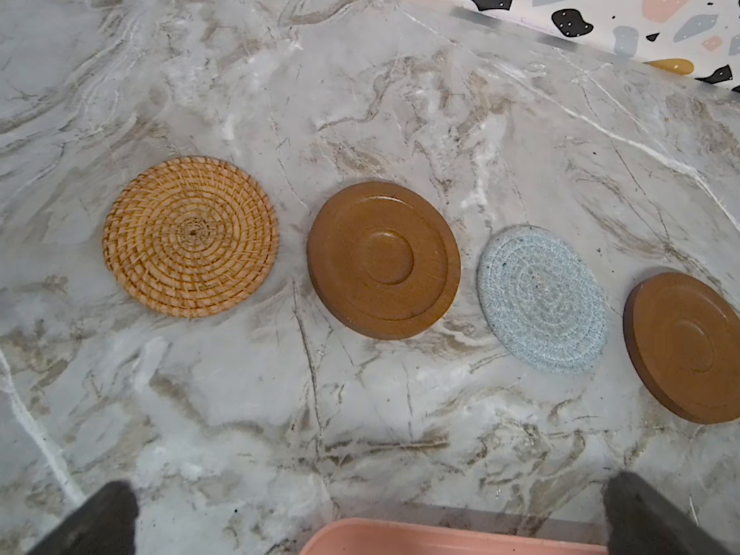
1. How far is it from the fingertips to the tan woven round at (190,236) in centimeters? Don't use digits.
twenty-five centimetres
